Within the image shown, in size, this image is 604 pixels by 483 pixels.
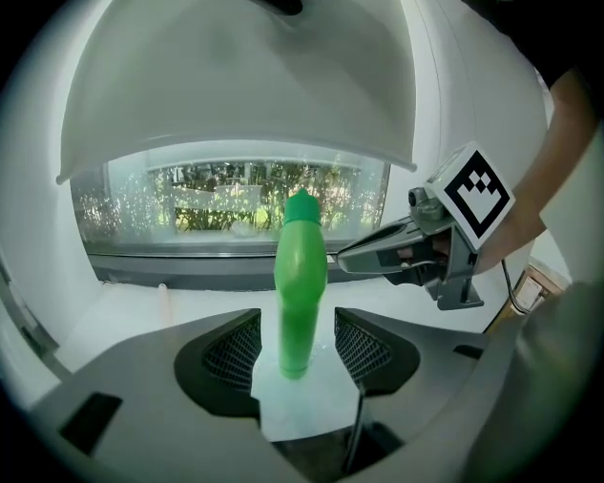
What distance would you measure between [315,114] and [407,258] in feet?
0.975

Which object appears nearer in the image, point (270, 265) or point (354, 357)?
point (354, 357)

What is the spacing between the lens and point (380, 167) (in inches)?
15.69

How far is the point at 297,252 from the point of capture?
10.2 centimetres

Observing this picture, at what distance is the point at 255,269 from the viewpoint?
35.4 cm

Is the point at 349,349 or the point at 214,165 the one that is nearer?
the point at 349,349

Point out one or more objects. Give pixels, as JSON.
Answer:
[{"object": "bottle", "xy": [300, 289]}]

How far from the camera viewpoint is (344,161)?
0.391m

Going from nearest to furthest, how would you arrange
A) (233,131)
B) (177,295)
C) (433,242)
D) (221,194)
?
(433,242)
(233,131)
(177,295)
(221,194)

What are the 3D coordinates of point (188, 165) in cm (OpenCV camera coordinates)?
(-33.7, -22.5, 33.3)

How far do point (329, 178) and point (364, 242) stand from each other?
318 millimetres

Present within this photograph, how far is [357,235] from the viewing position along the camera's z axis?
0.507 m

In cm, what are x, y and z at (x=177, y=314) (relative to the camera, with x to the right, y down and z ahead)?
(-28.0, 16.4, 24.3)

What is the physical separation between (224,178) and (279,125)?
0.241m

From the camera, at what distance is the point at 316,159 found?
1.263 ft

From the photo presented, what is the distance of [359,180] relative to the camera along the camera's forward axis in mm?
420

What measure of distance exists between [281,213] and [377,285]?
0.369 metres

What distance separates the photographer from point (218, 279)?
1.060ft
